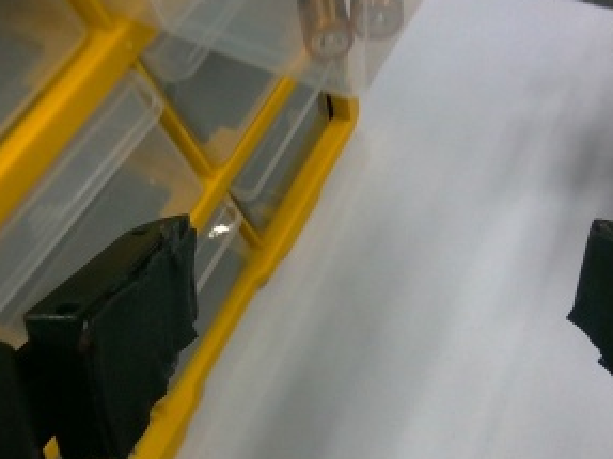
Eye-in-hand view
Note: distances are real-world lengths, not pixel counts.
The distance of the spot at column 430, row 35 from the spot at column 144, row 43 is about 31.9 centimetres.
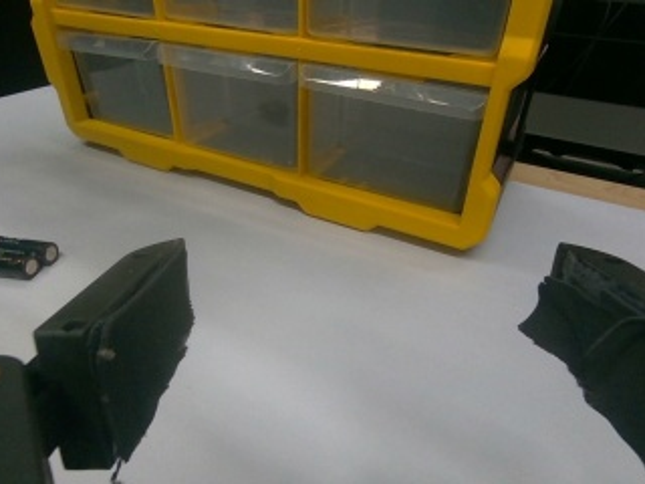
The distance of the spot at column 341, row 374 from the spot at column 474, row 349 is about 7.0 centimetres.
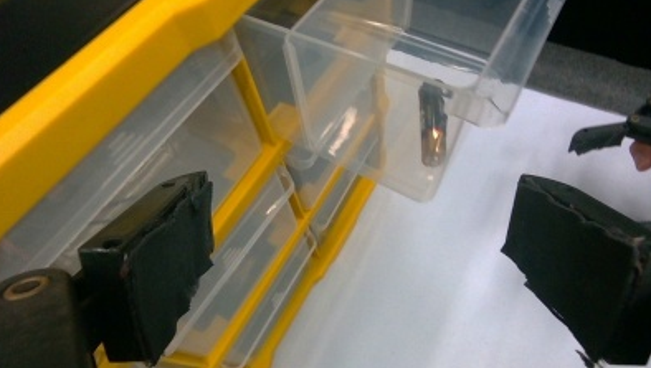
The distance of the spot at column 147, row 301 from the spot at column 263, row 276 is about 20.0 centimetres.
